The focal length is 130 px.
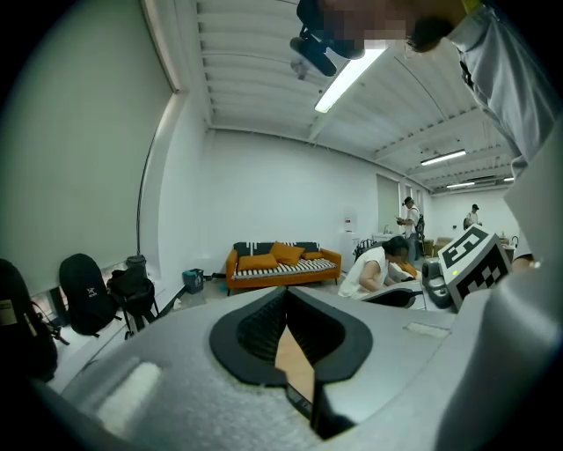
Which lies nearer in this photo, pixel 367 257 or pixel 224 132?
pixel 367 257

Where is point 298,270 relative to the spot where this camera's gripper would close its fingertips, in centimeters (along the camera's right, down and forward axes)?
(20.9, 63.7, 171.8)

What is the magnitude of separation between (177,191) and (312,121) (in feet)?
8.268

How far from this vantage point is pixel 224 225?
218.1 cm

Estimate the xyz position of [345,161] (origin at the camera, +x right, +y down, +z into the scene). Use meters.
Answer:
(1.469, -1.450, 2.841)

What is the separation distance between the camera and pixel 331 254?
7.171ft

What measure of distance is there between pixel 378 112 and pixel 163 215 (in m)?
3.395

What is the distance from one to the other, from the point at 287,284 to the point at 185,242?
156.1 cm

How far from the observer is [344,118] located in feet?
6.279

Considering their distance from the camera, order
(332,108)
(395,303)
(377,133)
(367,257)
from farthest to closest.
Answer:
(377,133), (332,108), (367,257), (395,303)

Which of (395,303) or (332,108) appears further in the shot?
(332,108)

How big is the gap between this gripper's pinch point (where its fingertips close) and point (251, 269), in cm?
175.8

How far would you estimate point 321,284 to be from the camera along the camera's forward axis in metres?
2.067

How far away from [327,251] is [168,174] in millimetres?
2579

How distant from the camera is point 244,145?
7.381 feet

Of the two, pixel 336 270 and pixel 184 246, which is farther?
pixel 336 270

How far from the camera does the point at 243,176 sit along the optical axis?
7.406 feet

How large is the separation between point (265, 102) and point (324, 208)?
7.290ft

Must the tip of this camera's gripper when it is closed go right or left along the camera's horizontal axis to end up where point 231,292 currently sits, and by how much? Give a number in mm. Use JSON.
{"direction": "left", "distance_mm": 760}

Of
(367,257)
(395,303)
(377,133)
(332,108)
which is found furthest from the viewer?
(377,133)

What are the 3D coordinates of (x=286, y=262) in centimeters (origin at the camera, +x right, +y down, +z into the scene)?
(4.4, 61.7, 197.8)

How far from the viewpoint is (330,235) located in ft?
8.903

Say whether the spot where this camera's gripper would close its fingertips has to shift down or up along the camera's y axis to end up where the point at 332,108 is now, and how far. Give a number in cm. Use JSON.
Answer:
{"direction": "up", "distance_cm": 174.6}

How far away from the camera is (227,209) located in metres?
2.190

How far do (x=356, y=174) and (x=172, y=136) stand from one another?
3.551 meters

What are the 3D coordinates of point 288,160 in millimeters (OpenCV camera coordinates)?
(91, -1217, 2478)

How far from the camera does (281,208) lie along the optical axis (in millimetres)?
2454
